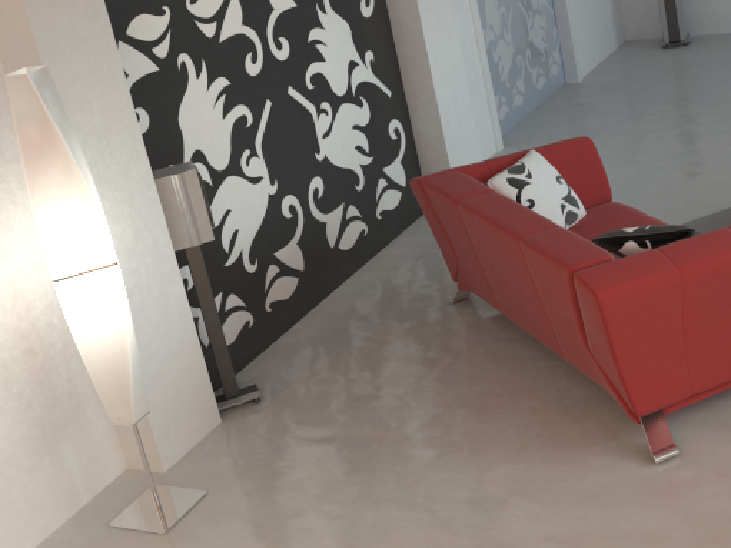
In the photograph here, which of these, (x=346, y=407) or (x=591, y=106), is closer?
(x=346, y=407)

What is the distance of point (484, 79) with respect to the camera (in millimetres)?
8164

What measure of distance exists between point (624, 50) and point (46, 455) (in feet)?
21.4

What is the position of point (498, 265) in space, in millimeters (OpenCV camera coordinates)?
(556, -36, 5283)

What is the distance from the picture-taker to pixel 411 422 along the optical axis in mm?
5267

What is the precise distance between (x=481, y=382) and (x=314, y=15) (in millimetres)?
2228

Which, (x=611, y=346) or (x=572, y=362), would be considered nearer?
(x=611, y=346)

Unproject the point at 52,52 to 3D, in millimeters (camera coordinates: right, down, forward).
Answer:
(-1152, -820, 4738)

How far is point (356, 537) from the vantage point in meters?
4.60

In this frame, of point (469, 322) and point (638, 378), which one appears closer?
point (638, 378)

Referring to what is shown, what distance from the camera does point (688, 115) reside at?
26.9 feet

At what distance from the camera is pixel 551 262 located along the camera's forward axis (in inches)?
182

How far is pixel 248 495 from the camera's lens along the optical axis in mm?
5030

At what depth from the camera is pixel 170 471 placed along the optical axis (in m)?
5.34

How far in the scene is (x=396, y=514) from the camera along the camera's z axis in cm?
467

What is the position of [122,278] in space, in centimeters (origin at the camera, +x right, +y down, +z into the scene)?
(-90, 1, 480)

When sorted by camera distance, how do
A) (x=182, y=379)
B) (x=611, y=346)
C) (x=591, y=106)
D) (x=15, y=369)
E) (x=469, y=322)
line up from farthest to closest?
(x=591, y=106), (x=469, y=322), (x=182, y=379), (x=15, y=369), (x=611, y=346)

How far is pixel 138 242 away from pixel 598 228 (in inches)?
80.3

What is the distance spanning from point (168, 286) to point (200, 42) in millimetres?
1184

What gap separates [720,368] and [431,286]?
2.09m

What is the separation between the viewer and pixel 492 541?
14.4ft

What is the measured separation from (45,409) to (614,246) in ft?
7.47

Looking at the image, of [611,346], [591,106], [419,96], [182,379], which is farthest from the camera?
[591,106]
